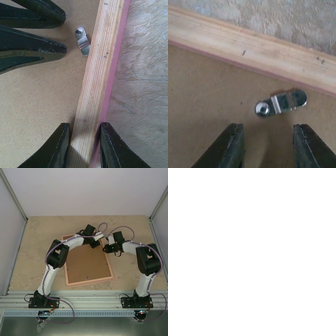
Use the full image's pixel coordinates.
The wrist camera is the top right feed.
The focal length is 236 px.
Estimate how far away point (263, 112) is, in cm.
10.3
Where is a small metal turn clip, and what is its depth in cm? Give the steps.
Pixel: (281, 103)
Opposite edges: (254, 109), (306, 96)
Size in pixels = √((306 − 254)² + (109 − 96)²) = 54 px
Actual size ≈ 2.4 cm
Depth = focal length × actual size / size in pixels = 236 × 2.4 / 54 = 10.5 cm
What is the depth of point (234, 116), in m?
0.104
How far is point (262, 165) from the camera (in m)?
0.099
